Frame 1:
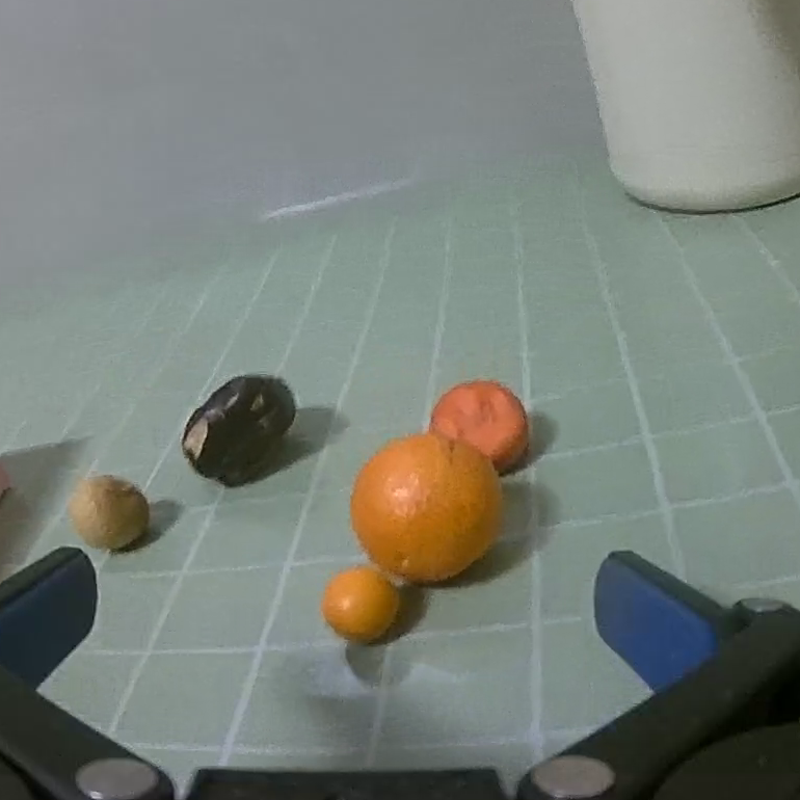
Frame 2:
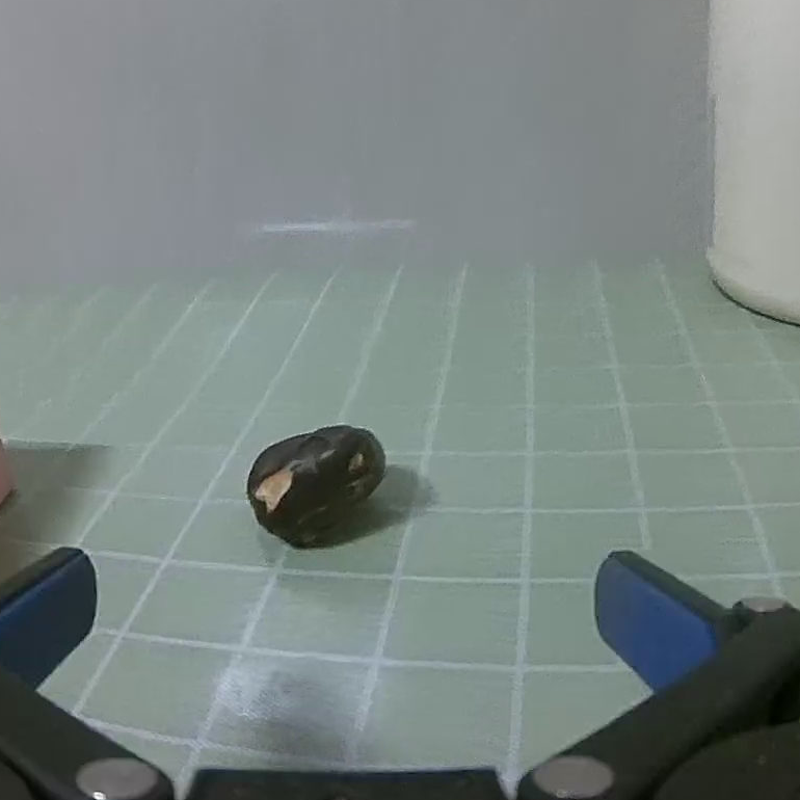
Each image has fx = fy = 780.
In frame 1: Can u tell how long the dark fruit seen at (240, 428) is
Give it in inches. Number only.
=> 1.7
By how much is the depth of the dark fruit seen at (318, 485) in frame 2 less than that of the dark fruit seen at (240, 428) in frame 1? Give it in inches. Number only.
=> 1.5
